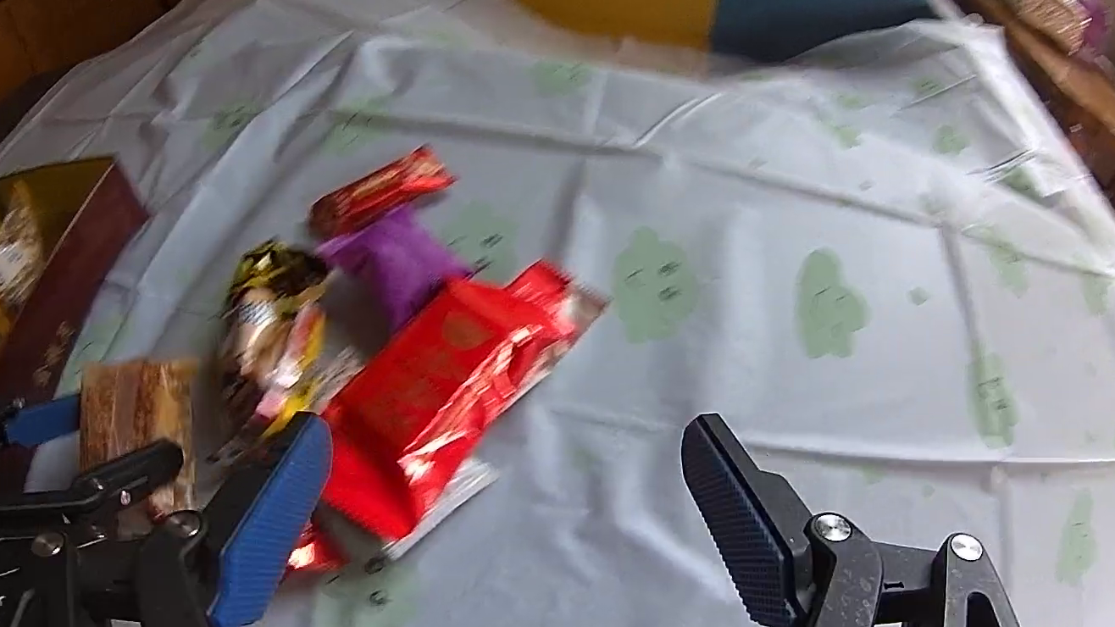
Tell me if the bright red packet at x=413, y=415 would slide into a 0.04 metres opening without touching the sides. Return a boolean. False
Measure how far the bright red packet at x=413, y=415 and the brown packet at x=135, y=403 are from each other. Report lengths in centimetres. My estimate is 12.3 centimetres.
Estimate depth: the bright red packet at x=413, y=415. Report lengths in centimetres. It's 18.2 centimetres away.
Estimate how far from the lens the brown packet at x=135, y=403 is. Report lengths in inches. 6.9 inches.
